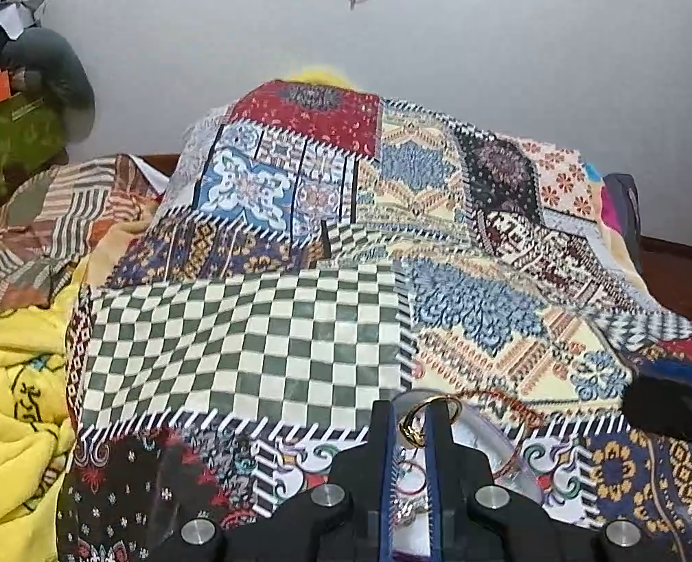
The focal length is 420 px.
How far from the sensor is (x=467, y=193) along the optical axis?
626 mm

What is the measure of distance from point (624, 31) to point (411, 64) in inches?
31.92

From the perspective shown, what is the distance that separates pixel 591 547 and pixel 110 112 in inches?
68.91

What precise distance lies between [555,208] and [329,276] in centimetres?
51.7

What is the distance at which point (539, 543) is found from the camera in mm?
58

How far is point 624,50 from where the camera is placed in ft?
3.710

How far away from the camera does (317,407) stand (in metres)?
0.248

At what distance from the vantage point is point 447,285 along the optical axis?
0.327 meters

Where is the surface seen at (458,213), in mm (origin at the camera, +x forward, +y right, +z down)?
(601, 164, -101)

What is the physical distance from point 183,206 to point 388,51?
3.467ft

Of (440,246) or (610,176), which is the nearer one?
(440,246)

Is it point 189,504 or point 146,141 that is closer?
point 189,504

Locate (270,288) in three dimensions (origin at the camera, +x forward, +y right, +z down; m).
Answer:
(0.306, -0.055, 0.005)

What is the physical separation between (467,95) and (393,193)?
960mm

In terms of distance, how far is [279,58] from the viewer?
1265mm

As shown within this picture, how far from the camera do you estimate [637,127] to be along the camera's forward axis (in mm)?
1315

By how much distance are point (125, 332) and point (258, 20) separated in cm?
125.5

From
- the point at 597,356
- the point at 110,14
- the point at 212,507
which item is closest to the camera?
the point at 212,507

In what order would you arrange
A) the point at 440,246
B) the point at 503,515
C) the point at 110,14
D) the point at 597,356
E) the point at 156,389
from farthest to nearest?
1. the point at 110,14
2. the point at 440,246
3. the point at 597,356
4. the point at 156,389
5. the point at 503,515

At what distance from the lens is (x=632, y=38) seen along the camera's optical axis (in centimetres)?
109.2

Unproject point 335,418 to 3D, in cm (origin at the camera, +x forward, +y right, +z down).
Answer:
(24.7, -0.8, 8.3)

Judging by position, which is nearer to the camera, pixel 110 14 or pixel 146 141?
pixel 110 14

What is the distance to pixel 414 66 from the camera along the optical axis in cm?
127.6
